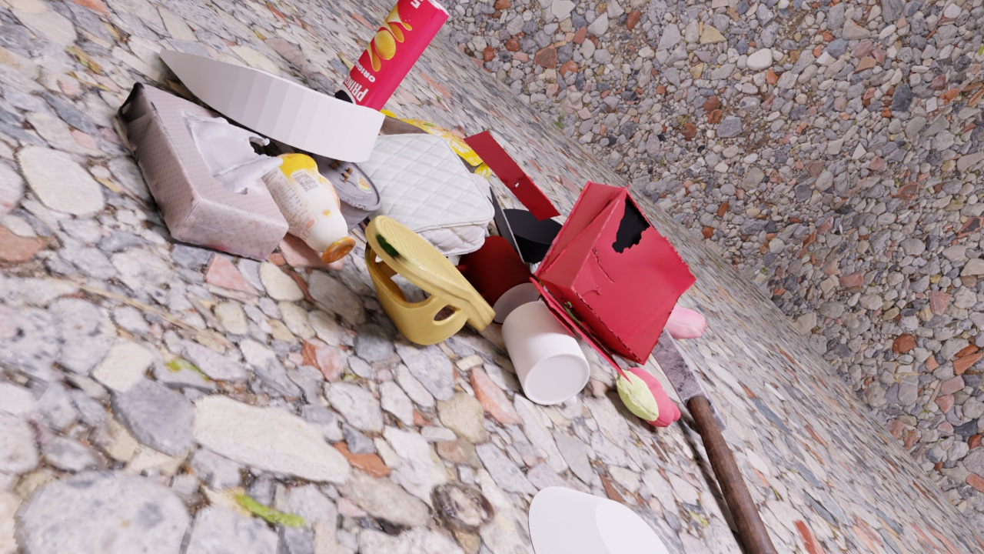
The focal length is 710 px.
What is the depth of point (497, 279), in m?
0.815
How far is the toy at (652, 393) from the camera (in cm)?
93.9
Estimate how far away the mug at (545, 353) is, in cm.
78.8
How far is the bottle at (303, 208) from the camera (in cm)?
67.4
